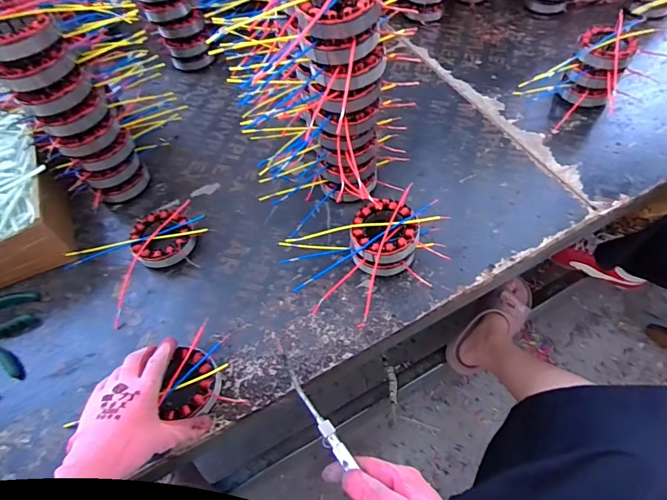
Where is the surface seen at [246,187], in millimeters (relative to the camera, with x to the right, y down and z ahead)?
(-142, -103, 683)

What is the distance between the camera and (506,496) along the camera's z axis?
0.485m

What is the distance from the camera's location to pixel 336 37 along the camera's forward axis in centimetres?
41.7

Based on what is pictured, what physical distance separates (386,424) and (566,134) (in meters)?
0.724

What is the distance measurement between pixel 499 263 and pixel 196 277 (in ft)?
1.369

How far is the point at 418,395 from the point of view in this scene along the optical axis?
38.84 inches

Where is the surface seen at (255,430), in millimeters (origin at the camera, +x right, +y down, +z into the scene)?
(-191, 443, 1017)

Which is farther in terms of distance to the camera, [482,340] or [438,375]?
[438,375]

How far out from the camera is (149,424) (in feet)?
1.358

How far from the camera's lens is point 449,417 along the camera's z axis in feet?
3.165

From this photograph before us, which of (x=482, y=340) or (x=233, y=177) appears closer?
(x=233, y=177)

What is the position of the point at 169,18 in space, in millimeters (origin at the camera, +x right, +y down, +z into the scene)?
(-304, -433, 782)

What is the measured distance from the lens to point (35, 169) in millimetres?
608

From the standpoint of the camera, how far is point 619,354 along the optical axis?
97.9 cm

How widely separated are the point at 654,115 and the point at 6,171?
102.7cm

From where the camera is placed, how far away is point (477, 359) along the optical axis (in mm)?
794

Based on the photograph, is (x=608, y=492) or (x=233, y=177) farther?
(x=233, y=177)

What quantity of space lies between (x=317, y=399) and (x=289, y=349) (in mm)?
558

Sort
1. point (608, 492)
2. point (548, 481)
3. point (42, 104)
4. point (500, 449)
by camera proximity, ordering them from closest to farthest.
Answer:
1. point (608, 492)
2. point (548, 481)
3. point (42, 104)
4. point (500, 449)

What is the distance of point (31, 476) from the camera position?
1.536ft

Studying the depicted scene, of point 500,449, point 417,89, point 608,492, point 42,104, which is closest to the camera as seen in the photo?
point 608,492

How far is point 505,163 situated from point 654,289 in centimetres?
73.6

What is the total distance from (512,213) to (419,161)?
0.167 metres
